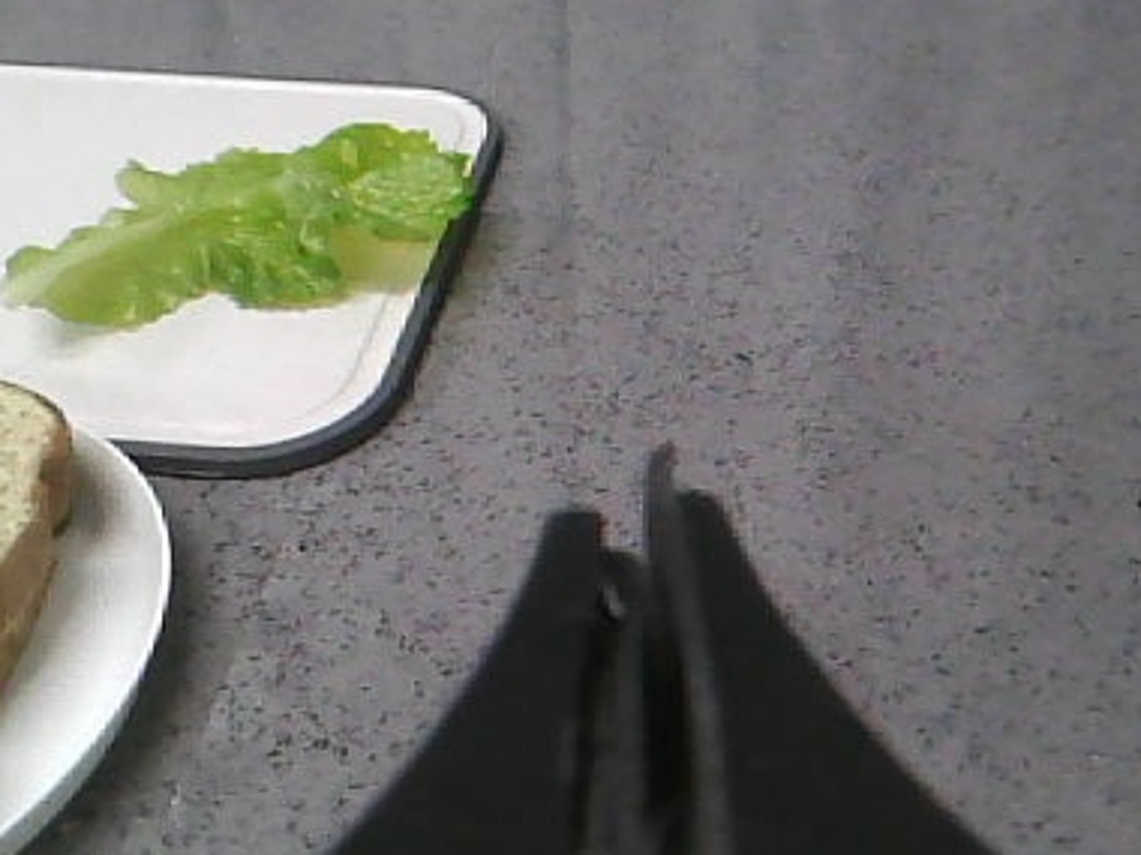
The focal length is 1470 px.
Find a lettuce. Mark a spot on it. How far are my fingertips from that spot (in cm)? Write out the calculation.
Where the fingertips would meet: at (647, 619), depth: about 11.7 cm
Lettuce: at (262, 226), depth: about 50.2 cm
Ahead = object depth - fingertip depth = 50.2 - 11.7 = 38.5 cm
Right of the fingertips: about -12.1 cm
Down from the fingertips: about -2.8 cm
Straight-line distance = sqrt(ahead^2 + right^2 + down^2) = sqrt(38.5^2 + (-12.1)^2 + (-2.8)^2) = 40.5 cm
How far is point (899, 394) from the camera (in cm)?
46.2
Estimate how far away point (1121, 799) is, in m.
0.336
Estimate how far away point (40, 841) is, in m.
0.327
